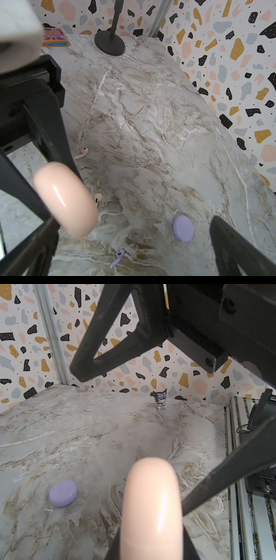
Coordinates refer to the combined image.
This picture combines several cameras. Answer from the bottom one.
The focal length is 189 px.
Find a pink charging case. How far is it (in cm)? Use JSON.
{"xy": [151, 519], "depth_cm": 6.2}
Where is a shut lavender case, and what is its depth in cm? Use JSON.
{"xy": [63, 493], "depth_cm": 34.6}
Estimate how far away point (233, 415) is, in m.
0.597
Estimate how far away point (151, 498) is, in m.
0.067
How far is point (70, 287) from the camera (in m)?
0.687
